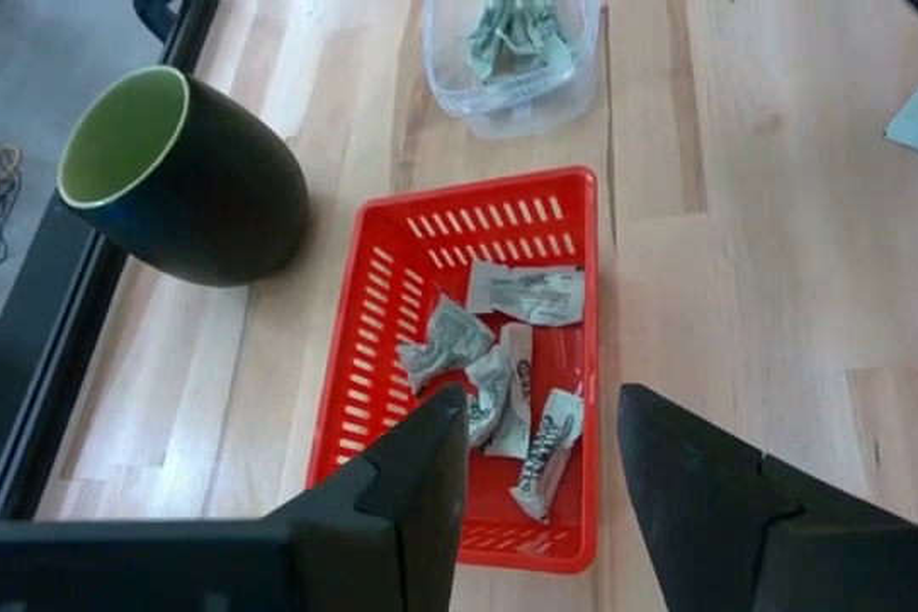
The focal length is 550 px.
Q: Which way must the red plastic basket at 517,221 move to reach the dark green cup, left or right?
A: Left.
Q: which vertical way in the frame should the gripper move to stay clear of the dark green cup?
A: Down.
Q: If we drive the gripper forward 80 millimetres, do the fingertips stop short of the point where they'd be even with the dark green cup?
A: Yes.
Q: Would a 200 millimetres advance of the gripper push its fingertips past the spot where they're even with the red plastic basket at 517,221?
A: Yes.
